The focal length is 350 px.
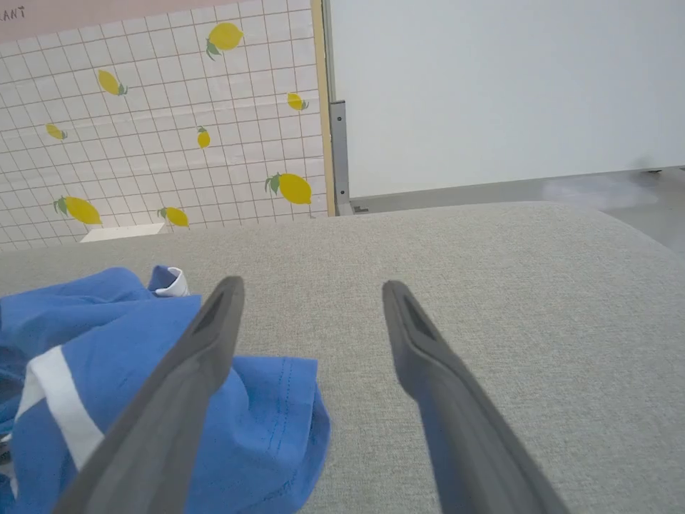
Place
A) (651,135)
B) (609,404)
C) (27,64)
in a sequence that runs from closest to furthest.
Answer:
(609,404), (27,64), (651,135)

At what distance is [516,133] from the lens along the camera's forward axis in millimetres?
1055

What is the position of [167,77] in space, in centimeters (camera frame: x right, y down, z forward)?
(-39.0, -40.2, 73.9)

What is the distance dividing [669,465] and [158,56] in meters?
0.941

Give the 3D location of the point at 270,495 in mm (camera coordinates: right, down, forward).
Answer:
(-33, 108, 157)

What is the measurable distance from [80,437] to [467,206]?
42.3cm

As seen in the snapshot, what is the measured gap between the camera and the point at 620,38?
94.0cm

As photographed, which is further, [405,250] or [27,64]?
[27,64]

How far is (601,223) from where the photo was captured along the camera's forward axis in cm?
40.3

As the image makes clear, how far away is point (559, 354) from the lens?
243mm

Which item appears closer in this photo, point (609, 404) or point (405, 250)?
point (609, 404)

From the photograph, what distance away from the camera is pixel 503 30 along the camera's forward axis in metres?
0.902

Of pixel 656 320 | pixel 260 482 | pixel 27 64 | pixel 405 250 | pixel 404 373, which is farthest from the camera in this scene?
pixel 27 64

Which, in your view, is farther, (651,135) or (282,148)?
(651,135)

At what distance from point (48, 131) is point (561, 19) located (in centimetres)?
128.8

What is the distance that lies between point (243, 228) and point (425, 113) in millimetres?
764

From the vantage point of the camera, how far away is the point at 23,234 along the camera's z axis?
0.911 m

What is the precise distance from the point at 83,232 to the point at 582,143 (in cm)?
146.7

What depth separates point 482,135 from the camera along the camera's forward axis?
41.31 inches

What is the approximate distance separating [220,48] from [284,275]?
644 millimetres

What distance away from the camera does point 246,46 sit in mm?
727

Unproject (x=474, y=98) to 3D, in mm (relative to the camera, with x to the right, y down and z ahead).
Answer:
(351, -426, 989)

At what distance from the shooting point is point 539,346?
0.248 m
